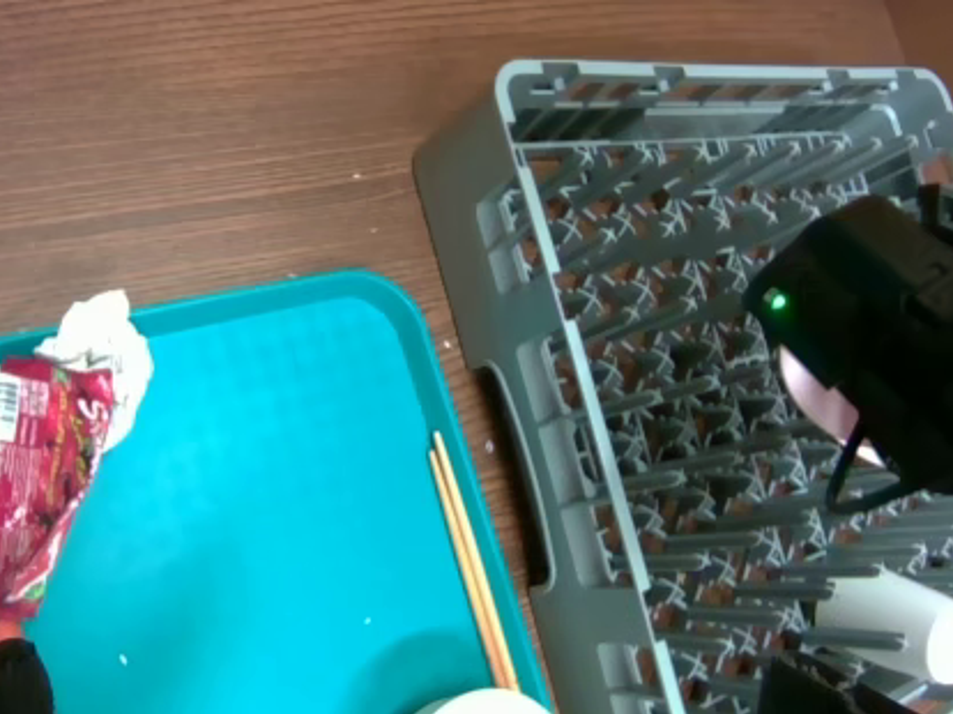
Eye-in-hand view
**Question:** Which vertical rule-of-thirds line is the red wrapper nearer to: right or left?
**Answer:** Left

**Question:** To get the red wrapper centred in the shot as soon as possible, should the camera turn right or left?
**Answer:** Left

